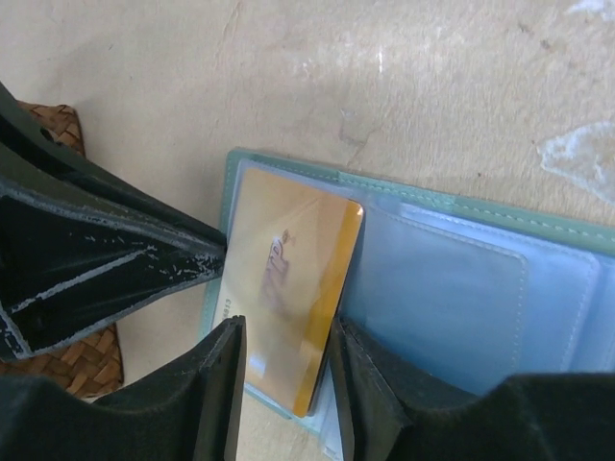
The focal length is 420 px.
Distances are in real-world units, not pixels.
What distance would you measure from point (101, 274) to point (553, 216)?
0.15 meters

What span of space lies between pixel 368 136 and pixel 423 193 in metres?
0.03

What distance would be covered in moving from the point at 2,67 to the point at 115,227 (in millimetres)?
315

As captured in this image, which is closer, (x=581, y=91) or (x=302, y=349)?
(x=581, y=91)

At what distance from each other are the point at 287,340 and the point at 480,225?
0.266ft

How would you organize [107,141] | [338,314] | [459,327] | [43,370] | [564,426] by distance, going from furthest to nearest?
1. [107,141]
2. [43,370]
3. [338,314]
4. [459,327]
5. [564,426]

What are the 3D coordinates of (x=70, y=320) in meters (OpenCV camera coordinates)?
(-0.090, 0.034, 0.154)

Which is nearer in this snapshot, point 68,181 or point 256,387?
point 68,181

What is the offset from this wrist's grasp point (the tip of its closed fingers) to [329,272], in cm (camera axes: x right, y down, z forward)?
(1.5, -2.3, 0.3)

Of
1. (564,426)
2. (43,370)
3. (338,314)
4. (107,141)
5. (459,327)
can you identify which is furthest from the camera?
(107,141)

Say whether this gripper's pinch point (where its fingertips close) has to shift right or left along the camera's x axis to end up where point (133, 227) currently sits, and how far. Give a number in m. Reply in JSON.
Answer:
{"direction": "left", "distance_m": 0.055}

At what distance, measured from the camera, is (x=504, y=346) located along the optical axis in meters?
0.12

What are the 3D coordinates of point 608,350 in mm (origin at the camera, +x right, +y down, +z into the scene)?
(78, 31, 109)

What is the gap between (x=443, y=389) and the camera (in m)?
0.08

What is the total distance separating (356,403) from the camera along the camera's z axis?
0.11 m

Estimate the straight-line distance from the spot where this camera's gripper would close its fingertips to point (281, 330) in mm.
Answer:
16

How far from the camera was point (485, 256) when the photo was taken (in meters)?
0.13

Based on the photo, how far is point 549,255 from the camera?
0.12m

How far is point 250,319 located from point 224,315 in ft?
0.05

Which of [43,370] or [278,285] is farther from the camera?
[43,370]

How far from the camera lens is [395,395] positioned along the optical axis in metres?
0.08

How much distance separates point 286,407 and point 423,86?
12.8 centimetres

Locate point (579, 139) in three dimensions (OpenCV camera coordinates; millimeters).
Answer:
(72, -24, 111)

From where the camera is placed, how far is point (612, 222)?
0.11 metres

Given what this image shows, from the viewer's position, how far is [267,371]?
0.17 m

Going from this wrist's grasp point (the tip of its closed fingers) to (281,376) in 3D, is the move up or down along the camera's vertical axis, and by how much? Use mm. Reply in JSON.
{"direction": "down", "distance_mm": 20}

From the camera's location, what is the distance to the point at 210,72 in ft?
0.63
